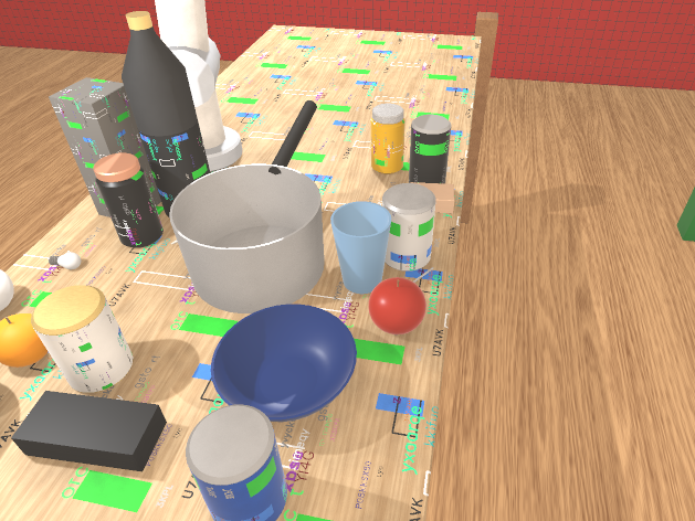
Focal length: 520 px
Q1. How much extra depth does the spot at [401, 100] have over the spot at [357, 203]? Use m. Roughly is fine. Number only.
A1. 0.50

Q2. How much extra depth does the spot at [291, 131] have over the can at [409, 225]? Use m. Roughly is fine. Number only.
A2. 0.12

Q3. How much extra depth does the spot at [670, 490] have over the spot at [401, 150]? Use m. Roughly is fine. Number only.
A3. 0.29

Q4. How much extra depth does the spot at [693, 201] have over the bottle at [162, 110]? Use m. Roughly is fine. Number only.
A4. 1.11

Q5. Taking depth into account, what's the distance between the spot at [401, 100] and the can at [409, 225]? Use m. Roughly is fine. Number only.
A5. 0.60

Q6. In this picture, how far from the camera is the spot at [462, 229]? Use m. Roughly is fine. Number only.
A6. 2.02

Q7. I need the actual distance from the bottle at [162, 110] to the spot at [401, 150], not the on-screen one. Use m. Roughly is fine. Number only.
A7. 0.41

